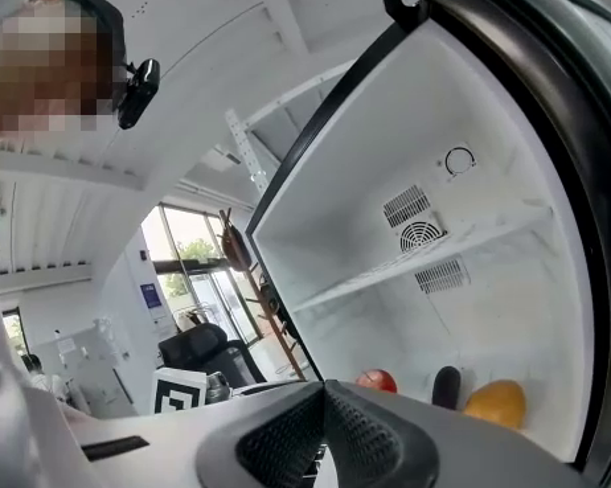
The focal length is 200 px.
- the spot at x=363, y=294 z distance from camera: 43.6 cm
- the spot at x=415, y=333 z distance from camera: 36.7 cm
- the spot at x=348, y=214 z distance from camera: 43.7 cm
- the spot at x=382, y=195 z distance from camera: 37.4 cm
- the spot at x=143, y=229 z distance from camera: 373.2 cm
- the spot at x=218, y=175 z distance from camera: 517.4 cm
